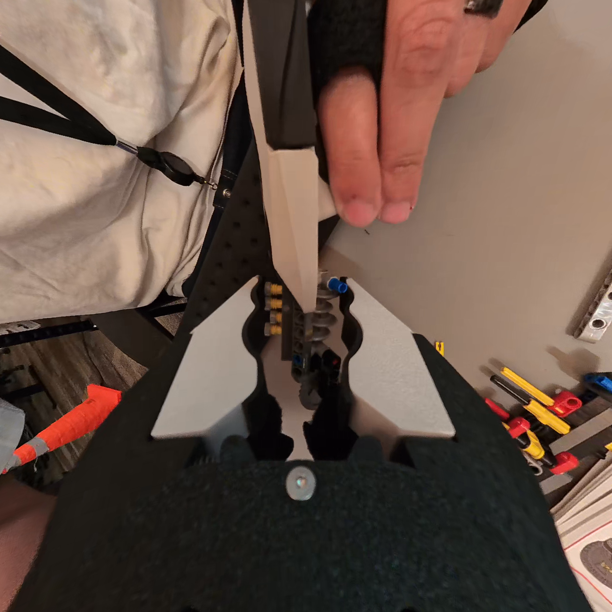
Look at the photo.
> Camera distance of the grey beam at pixel [596, 317]?
The grey beam at pixel [596, 317] sits about 0.139 meters away.
> I want to know how far the grey beam at pixel [596, 317] is from the assembly at pixel [299, 334].
approx 0.161 meters
> Note to self: check how much farther the booklet at pixel [589, 529] is from the camera than the assembly at pixel [299, 334].
My estimate is 0.022 meters.
> Which is more close to camera, pixel [293, 99] or pixel [27, 36]?
That would be pixel [293, 99].
> So how far away from us is pixel [425, 133] in this picture?
0.084 meters from the camera.
